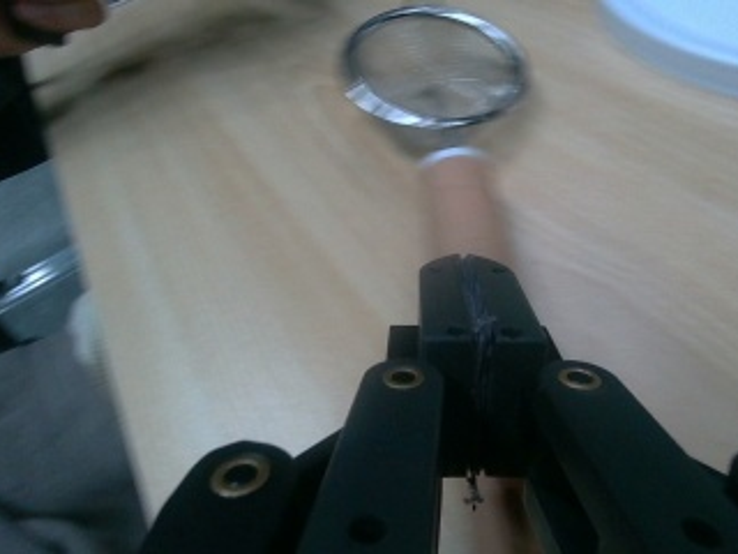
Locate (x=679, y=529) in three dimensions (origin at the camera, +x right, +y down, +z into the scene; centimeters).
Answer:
(2.8, 2.3, 4.3)

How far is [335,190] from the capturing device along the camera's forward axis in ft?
0.632

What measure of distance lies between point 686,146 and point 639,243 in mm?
46

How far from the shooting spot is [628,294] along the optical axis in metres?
0.134

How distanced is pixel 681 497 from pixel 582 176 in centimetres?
13.6

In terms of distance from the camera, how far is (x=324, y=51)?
0.857ft

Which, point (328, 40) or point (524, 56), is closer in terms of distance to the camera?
point (524, 56)

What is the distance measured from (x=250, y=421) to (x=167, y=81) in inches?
8.60

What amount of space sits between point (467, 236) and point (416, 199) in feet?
0.118

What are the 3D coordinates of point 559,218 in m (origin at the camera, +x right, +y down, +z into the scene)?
(0.061, -0.019, 0.156)

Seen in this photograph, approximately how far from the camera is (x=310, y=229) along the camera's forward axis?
0.184 metres

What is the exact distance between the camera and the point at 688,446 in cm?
10.8

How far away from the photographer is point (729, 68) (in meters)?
0.160

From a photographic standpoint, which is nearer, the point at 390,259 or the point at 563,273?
the point at 563,273

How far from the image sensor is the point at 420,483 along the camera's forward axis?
51mm

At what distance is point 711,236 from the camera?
0.137 metres

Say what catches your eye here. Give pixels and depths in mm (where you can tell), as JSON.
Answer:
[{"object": "handle", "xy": [467, 208], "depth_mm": 157}, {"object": "mesh bowl", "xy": [432, 65]}]

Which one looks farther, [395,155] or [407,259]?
[395,155]
